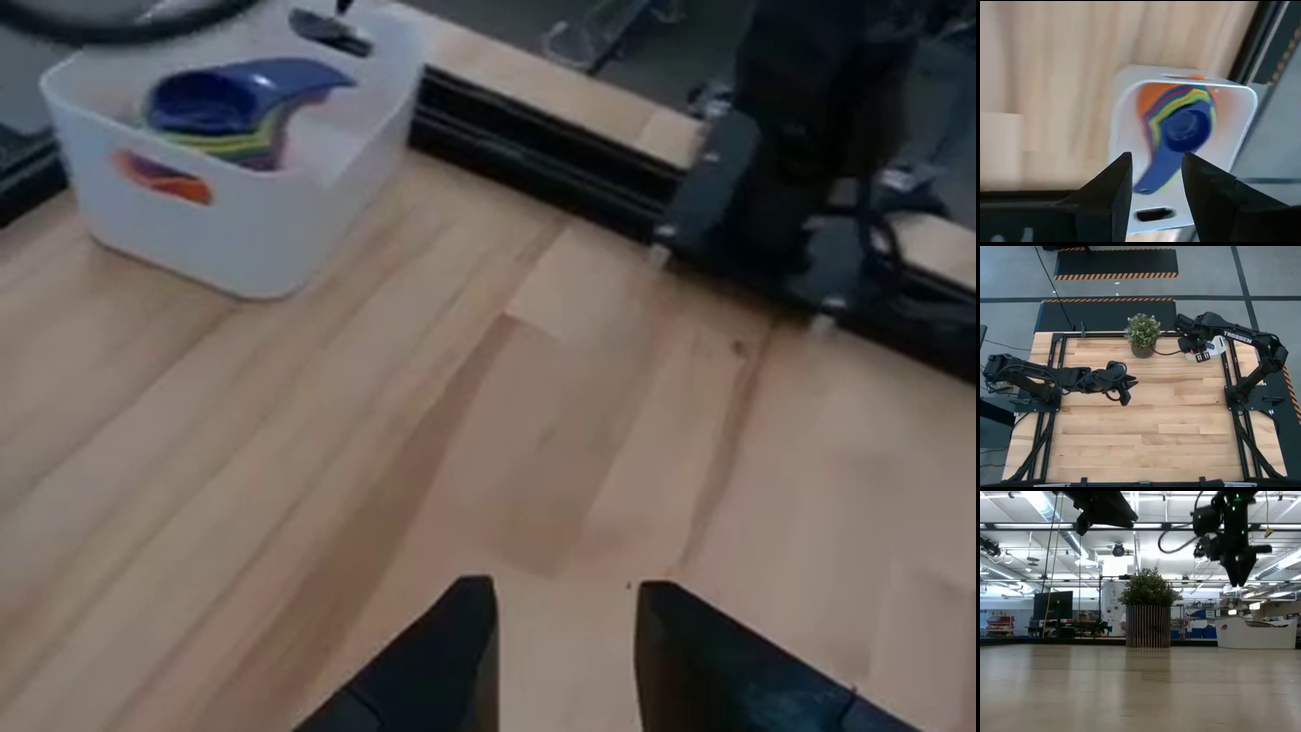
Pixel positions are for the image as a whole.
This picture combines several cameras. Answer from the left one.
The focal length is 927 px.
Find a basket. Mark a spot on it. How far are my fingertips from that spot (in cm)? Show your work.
Where the fingertips would meet: at (585, 635), depth ~ 11.0 cm
Basket: at (252, 221), depth ~ 44.3 cm
Ahead = object depth - fingertip depth = 44.3 - 11.0 = 33.3 cm
Right of the fingertips ~ -12.9 cm
Down from the fingertips ~ -14.0 cm
Straight-line distance = sqrt(ahead**2 + right**2 + down**2) = sqrt(33.3**2 + (-12.9)**2 + (-14.0)**2) = 38.4 cm
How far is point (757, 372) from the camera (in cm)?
52.5
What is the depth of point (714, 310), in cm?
55.6
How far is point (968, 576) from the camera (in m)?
0.455
